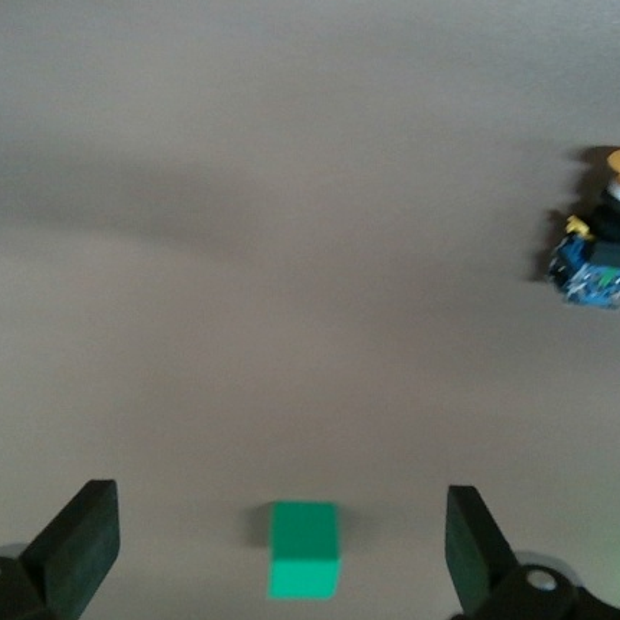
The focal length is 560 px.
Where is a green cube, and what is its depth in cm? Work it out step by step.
Location: (305, 528)
Edge pixels: (271, 550), (338, 550)
Apparent size = 338 - 271 = 67 px
Actual size: about 4.9 cm
Distance = focal length * actual size / apparent size = 560 * 4.9 / 67 = 41.0 cm
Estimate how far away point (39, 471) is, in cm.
40.1
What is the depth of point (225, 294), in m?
0.32
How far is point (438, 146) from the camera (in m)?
0.28
